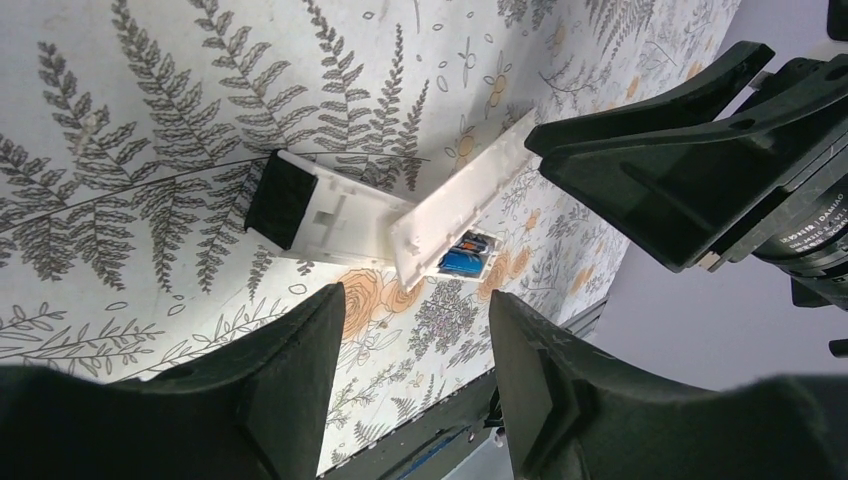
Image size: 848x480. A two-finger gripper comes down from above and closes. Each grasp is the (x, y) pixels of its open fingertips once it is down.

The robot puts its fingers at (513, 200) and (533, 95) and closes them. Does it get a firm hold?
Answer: No

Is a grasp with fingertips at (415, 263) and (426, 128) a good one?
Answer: Yes

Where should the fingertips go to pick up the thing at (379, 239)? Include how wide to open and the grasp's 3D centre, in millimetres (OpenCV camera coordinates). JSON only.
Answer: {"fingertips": [[389, 274], [393, 139]], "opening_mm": 64, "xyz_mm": [-15, -13, 181]}

